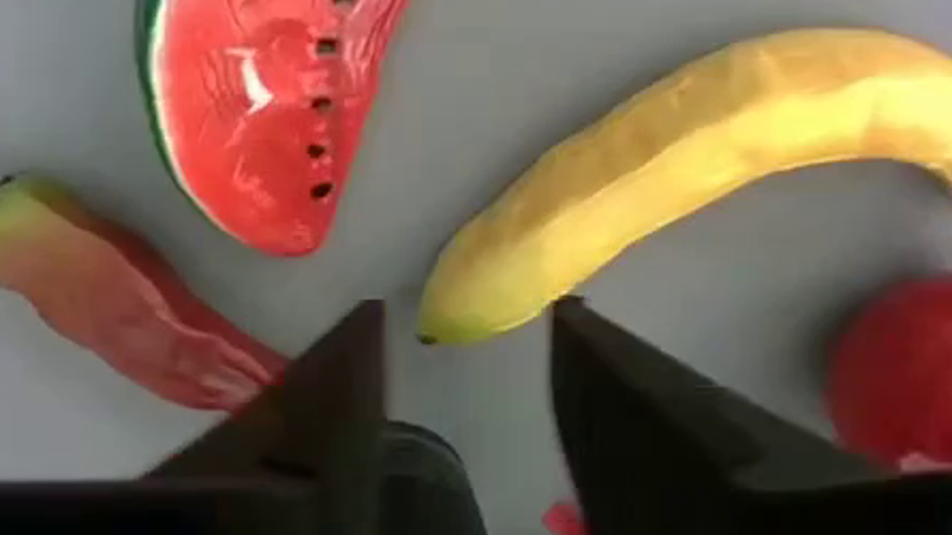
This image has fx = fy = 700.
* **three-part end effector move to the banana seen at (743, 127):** right 7.2cm, up 1.5cm and forward 7.8cm
